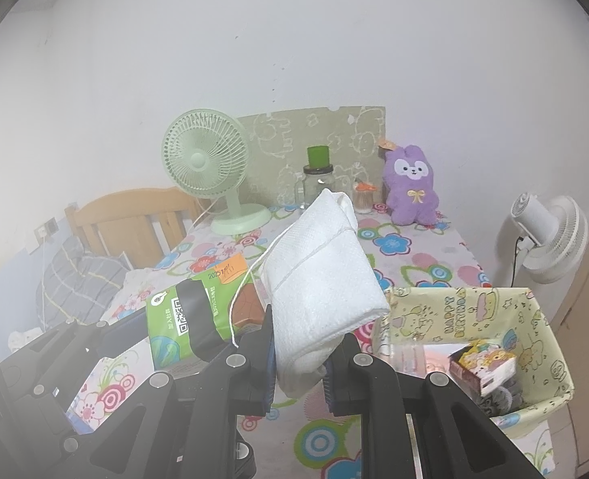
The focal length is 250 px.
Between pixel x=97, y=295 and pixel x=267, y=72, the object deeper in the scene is pixel x=97, y=295.
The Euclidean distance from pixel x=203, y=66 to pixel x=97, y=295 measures 89 cm.
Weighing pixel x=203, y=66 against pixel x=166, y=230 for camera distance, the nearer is pixel x=203, y=66.
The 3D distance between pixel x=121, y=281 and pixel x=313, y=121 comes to 92 cm.
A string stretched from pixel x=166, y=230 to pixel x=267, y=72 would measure 66 cm.
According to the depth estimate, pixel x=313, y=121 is 63 cm from the camera.
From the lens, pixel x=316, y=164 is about 56 cm away.
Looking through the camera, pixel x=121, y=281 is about 82 cm away.
